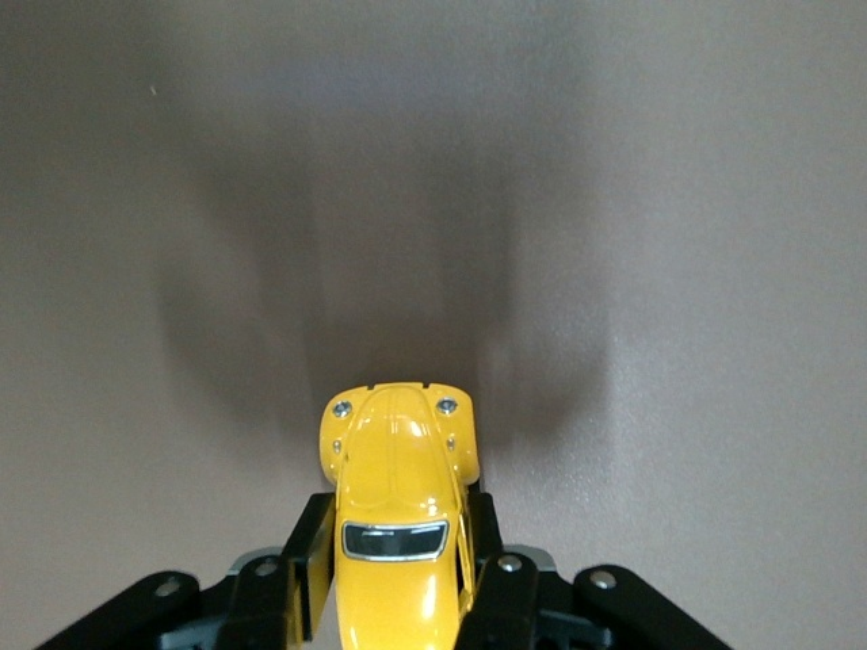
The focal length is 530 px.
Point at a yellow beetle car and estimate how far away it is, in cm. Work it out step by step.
Location: (398, 457)
Endpoints: (336, 516), (468, 516)
Apparent size = 468 − 336 = 132 px
True size ≈ 3.3 cm
Depth = focal length × true size / apparent size = 530 × 3.3 / 132 = 13.2 cm
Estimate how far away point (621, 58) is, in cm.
14.3
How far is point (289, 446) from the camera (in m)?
0.169
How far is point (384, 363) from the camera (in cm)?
16.3
